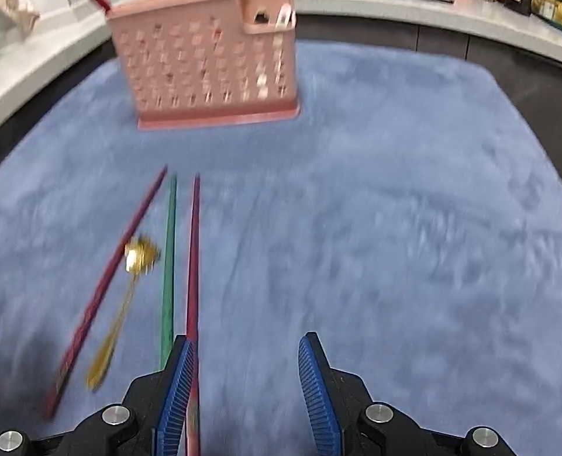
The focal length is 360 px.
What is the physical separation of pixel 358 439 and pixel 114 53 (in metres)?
0.90

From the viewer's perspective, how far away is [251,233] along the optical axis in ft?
0.90

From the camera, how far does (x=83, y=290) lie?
0.797 feet

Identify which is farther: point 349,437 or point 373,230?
point 373,230

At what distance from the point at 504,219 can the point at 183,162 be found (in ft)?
0.99

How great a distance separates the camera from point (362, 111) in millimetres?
390

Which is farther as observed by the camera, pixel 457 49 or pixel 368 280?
pixel 457 49

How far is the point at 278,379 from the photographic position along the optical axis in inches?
7.78

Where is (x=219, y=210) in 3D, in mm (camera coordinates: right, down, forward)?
(-50, -15, 292)

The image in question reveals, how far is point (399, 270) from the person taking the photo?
0.24 meters

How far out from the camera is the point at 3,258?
26.9 centimetres

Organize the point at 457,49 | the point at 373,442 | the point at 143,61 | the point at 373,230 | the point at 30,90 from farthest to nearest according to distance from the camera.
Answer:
1. the point at 457,49
2. the point at 30,90
3. the point at 143,61
4. the point at 373,230
5. the point at 373,442

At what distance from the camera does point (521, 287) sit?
0.751 feet

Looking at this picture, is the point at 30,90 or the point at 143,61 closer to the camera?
the point at 143,61

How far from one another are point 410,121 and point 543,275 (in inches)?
8.64

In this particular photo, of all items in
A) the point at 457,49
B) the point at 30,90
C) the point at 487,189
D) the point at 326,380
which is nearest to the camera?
the point at 326,380

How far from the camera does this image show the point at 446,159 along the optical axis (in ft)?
1.08

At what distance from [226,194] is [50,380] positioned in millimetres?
204

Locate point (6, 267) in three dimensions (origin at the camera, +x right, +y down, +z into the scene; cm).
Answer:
(-24.8, 3.1, 26.0)

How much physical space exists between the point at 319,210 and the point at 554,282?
208 mm

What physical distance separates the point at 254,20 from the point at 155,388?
377 mm

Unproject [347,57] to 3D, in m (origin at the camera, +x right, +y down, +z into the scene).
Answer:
(0.106, -0.262, 0.507)

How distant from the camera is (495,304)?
0.22m
